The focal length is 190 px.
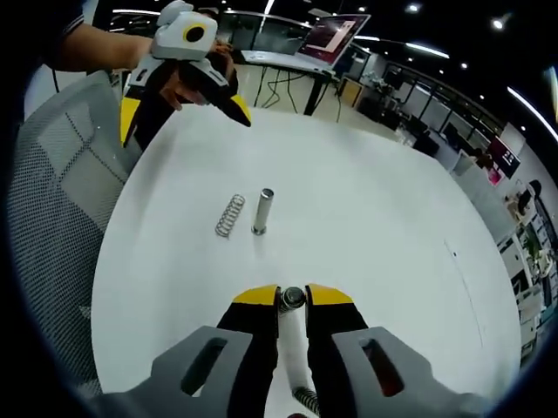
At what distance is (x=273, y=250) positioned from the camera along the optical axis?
18.8cm

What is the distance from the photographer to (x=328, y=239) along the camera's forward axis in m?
0.216

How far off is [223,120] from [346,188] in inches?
11.67

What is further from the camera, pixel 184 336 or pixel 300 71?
pixel 300 71

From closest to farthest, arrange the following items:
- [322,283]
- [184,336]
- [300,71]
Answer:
[184,336], [322,283], [300,71]

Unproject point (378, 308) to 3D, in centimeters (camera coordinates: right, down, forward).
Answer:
(10.4, 11.3, 16.5)

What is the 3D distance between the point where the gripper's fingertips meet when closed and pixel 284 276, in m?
0.046

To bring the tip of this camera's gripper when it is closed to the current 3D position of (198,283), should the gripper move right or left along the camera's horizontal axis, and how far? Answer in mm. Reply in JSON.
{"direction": "left", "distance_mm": 83}

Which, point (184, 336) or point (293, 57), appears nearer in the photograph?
point (184, 336)

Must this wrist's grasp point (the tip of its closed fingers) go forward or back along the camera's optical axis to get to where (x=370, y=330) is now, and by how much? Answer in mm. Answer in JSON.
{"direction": "back", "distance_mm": 72}

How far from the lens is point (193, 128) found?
0.315m

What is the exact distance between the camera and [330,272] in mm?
186

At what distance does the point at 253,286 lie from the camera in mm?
156

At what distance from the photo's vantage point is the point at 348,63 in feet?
12.540

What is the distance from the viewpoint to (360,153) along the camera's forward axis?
0.419 m

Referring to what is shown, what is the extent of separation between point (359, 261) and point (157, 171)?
0.298 m

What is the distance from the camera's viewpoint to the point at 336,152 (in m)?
0.381

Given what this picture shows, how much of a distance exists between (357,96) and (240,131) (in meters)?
4.985

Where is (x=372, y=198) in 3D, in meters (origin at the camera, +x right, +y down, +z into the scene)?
(0.153, -0.015, 0.301)

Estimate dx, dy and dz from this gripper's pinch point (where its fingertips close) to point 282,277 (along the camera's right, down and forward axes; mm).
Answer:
(-7, 6, 45)

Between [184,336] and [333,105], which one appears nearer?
[184,336]

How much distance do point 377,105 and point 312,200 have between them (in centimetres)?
510.9

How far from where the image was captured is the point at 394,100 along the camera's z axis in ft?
12.481

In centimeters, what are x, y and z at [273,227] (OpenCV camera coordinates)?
(-1.4, 2.3, 20.8)

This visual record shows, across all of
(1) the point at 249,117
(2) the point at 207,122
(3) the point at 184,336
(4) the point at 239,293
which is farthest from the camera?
(2) the point at 207,122

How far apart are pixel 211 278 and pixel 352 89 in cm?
531.4

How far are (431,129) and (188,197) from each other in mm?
5147
